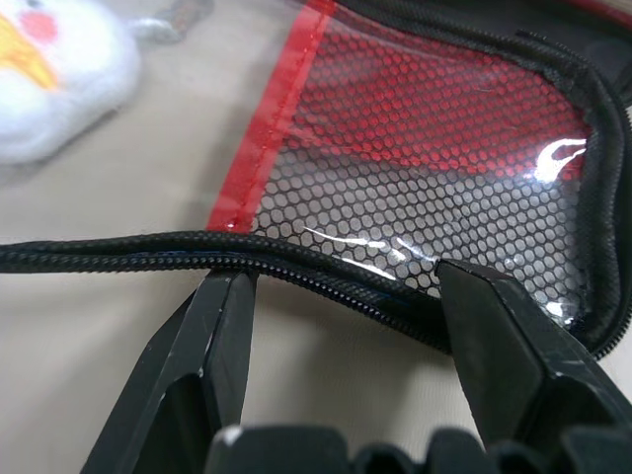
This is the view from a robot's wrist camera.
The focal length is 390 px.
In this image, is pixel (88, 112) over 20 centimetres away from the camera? no
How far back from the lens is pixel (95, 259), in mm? Roughly 80 millimetres.
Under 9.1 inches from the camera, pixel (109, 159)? yes
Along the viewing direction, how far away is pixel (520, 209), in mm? Pixel (520, 209) sits about 123 millimetres away.
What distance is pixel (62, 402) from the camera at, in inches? I'd say 3.6 inches.
